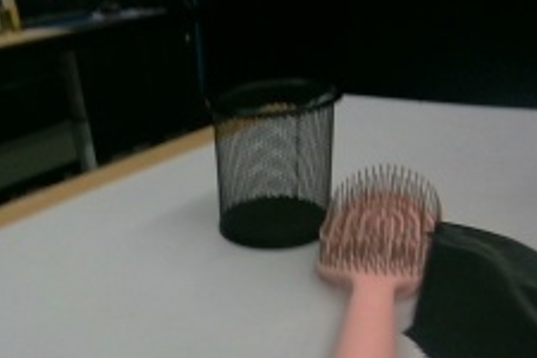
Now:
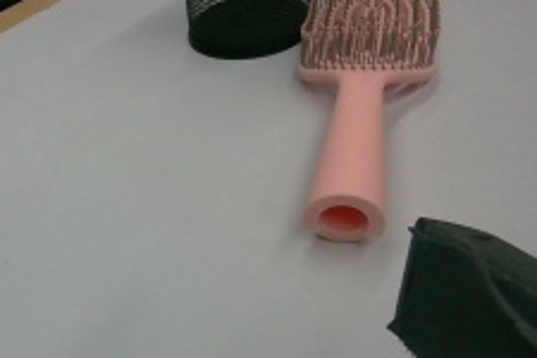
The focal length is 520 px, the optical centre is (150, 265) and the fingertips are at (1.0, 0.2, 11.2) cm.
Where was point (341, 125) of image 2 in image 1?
[355, 323]
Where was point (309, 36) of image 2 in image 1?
[326, 237]
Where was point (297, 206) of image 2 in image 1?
out of view
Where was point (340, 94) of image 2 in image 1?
[354, 293]
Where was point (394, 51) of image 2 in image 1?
[404, 258]
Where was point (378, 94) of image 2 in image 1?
[389, 297]
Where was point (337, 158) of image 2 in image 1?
[351, 355]
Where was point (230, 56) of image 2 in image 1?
[255, 246]
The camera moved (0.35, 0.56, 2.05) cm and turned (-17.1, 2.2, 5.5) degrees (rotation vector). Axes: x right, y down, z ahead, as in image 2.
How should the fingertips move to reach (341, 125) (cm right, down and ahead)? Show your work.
In image 1: (355, 323)
Lens distortion: small
Without the rotation = (355, 323) rotated by (17.1, -2.2, -5.5) degrees = (333, 148)
Disparity in y = 148 - 125 = 23 px
Pixels from centre = 148 - 265 = -117 px
Depth = (focal length × move down - pixels from centre × move ahead) / disparity = (520 × 0.56 - (-117) × 2.05) / 23 = (291.2 - (-239.85)) / 23 = 531.05 / 23 = 23.1 cm
Right of the camera = (x - centre x) × depth / focal length = (341 - 150) × 23.1 / 520 = 8.5 cm
Down from the camera = (y - centre y) × depth / focal length = (125 - 265) × 23.1 / 520 = -6.2 cm
Offset = (right, down, depth) - fingertips = (8.5, -6.2, 23.1) - (1.0, 0.2, 11.2) = (7.5, -6.4, 11.9) cm
Would closing now pinch that exact spot? no
